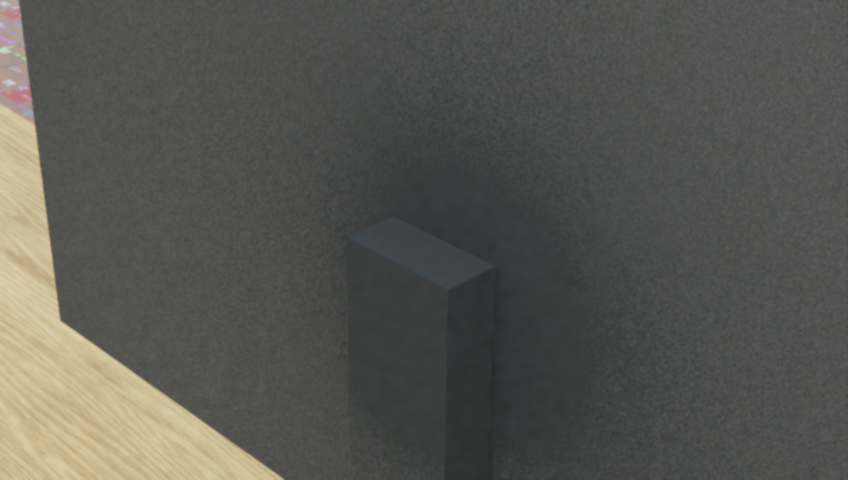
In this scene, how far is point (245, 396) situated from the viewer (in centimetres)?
69.7

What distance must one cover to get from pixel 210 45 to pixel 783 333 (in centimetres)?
29.2

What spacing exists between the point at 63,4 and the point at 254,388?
8.26 inches

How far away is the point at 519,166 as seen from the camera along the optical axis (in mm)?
504

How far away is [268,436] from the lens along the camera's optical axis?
69.4 centimetres

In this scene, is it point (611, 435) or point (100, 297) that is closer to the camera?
point (611, 435)

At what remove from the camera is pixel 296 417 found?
2.195ft

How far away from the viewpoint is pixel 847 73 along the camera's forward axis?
39.6 centimetres

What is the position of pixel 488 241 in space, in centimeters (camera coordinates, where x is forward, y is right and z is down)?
(52.9, 2.4, 0.1)

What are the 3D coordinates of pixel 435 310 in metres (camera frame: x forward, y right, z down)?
(0.522, 0.004, 0.026)

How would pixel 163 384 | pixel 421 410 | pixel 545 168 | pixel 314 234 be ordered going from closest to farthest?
pixel 545 168, pixel 421 410, pixel 314 234, pixel 163 384

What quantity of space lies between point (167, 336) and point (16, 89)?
8.997ft

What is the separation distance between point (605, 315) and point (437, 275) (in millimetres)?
65

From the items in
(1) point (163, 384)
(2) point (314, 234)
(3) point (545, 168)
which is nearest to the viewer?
(3) point (545, 168)

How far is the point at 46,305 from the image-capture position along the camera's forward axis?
103.9 cm

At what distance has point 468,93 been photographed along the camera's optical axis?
51.0cm

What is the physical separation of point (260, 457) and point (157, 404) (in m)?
0.243

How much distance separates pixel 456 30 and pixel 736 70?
0.117 m

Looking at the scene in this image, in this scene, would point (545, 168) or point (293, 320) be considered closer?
point (545, 168)

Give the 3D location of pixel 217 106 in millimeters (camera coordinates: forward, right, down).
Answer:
(630, -91, -59)

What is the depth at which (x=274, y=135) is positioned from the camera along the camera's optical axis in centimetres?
60.6

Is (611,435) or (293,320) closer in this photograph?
(611,435)

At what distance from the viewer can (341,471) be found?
656mm
